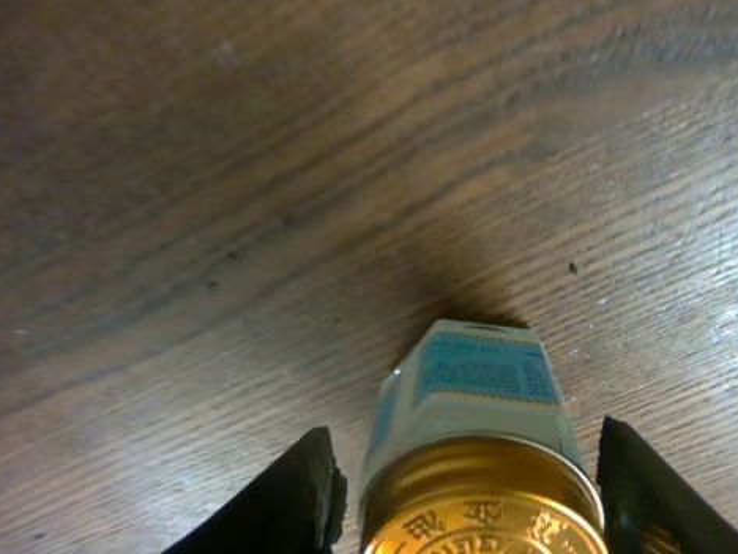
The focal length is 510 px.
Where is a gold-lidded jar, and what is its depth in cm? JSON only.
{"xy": [480, 493], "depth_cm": 6.6}
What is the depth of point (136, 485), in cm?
13.7
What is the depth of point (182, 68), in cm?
9.9
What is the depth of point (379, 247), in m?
0.111
